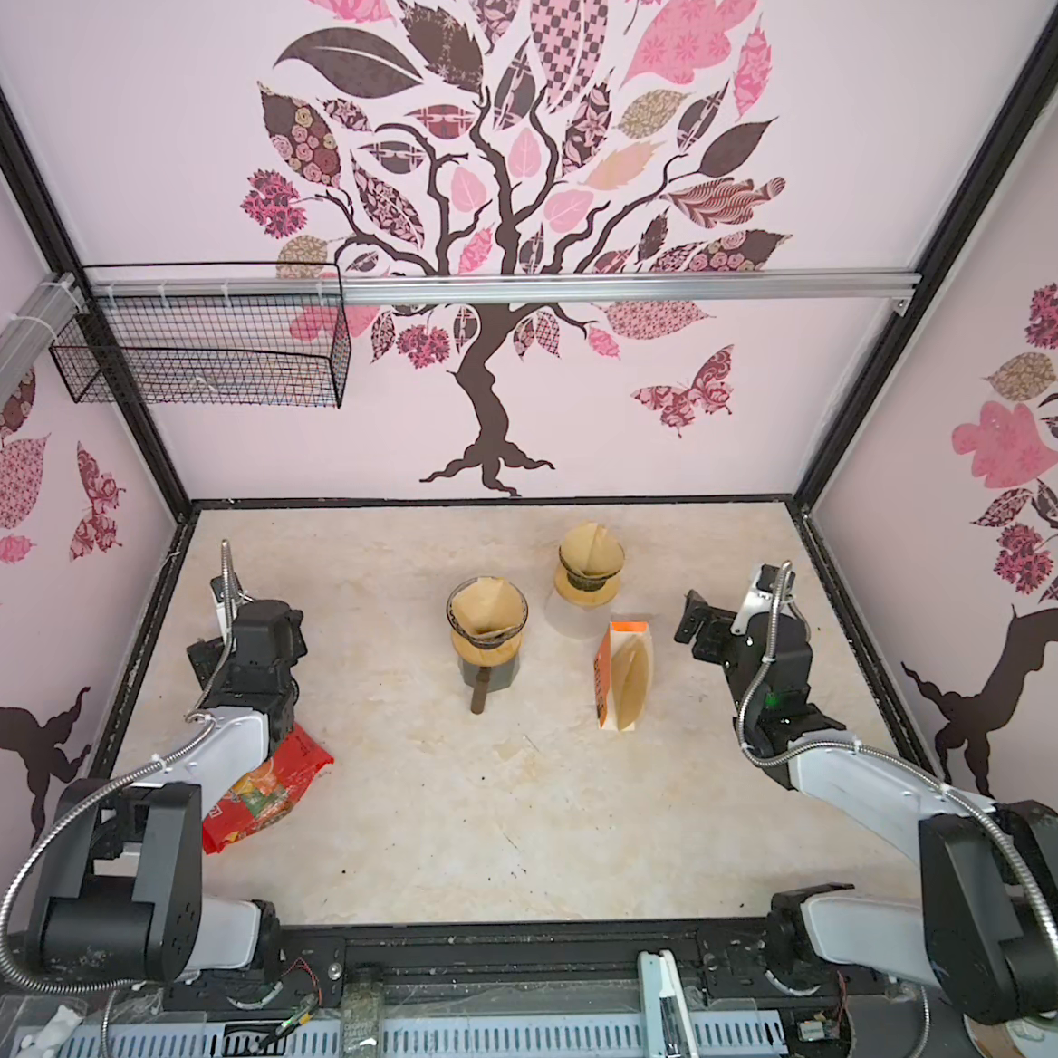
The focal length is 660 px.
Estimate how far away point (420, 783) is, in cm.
90.1
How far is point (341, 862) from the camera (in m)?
0.835
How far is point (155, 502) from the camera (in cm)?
119.5
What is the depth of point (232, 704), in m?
0.660
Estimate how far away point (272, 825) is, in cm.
85.2
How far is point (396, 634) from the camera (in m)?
1.049
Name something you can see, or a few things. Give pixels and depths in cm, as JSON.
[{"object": "brown paper coffee filter", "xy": [486, 604], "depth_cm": 90.7}, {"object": "wooden ring dripper holder", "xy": [487, 658], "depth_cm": 89.5}]
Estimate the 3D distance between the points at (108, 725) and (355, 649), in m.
0.388
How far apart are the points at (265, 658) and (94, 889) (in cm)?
28.3
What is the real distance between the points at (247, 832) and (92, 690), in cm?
34.3
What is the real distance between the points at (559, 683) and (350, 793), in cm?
34.3
